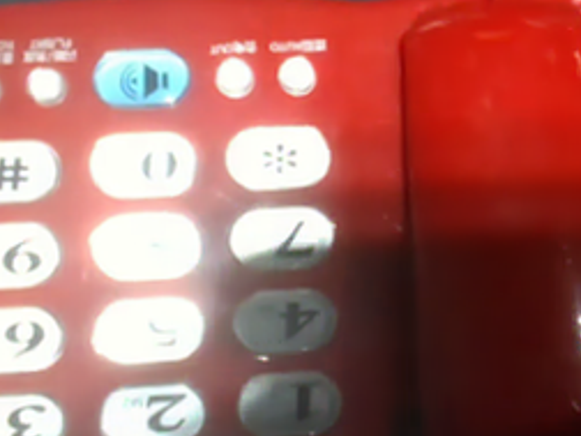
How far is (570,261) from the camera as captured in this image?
0.734 feet

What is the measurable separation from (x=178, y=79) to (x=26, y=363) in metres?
0.072

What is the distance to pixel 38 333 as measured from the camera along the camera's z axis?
23.9cm

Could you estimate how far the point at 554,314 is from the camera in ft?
0.730

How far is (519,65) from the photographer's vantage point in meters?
0.233

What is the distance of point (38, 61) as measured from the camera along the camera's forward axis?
24.5 centimetres

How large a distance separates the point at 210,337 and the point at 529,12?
106 millimetres

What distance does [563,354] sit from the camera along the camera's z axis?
8.74 inches

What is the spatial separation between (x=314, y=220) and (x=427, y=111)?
36 mm

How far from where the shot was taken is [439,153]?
0.232 meters

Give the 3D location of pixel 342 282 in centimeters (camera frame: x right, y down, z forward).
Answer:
(1.2, 1.5, 23.9)

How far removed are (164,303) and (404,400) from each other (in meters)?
0.059

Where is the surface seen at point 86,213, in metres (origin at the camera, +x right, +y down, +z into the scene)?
(-0.046, -0.001, 0.240)

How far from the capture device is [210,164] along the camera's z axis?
0.240 m

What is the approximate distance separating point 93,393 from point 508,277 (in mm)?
96

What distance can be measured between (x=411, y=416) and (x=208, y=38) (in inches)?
3.91

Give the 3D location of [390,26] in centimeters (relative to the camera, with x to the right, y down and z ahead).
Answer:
(2.4, -4.6, 24.5)

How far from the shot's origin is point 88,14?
9.73 inches
